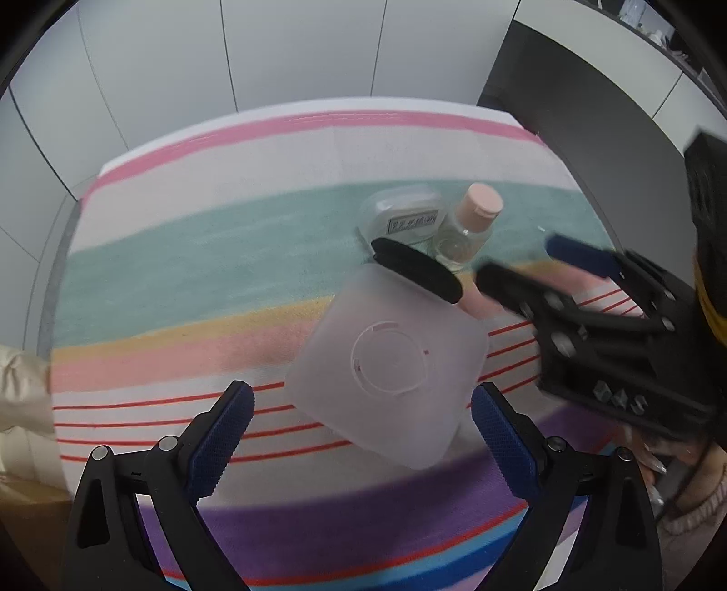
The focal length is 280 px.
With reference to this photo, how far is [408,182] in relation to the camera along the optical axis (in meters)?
0.198

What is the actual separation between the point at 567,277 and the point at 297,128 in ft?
0.890

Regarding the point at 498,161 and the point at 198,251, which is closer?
the point at 198,251

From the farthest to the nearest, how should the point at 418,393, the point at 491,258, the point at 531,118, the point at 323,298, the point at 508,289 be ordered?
the point at 531,118 > the point at 491,258 > the point at 323,298 > the point at 418,393 > the point at 508,289

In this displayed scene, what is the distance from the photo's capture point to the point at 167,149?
7.59 inches

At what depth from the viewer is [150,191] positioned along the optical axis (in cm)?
17.3

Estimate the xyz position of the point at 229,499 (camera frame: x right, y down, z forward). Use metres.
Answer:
(-0.070, 0.102, 0.111)

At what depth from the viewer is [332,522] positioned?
114 millimetres

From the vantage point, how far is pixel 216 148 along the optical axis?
196 mm

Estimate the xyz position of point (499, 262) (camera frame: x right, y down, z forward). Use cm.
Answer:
(9.9, -3.3, 18.2)

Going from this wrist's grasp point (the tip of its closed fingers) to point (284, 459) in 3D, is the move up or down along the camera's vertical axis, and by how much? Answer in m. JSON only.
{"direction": "down", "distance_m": 0.043}

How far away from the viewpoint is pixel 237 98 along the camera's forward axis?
661mm

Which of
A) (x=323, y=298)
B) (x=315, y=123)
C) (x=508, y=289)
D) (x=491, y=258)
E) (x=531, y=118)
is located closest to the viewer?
(x=508, y=289)

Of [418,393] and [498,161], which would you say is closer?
[418,393]

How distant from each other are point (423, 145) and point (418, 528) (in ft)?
0.952

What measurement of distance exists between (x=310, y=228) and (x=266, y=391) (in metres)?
0.103

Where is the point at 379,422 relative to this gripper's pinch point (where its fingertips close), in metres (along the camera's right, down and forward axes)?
(0.009, 0.023, 0.003)

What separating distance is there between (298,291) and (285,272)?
0.015 m

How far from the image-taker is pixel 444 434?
136mm

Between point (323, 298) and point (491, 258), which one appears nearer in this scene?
point (323, 298)

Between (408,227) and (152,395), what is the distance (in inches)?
7.16

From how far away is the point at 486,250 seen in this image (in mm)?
184

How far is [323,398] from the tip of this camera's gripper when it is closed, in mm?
21

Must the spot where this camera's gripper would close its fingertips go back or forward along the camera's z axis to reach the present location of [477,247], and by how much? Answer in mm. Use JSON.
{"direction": "forward", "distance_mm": 20}

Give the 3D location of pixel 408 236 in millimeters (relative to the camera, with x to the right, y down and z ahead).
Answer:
(29, -44, 166)

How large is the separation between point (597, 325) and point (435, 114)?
281mm

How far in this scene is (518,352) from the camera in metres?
0.158
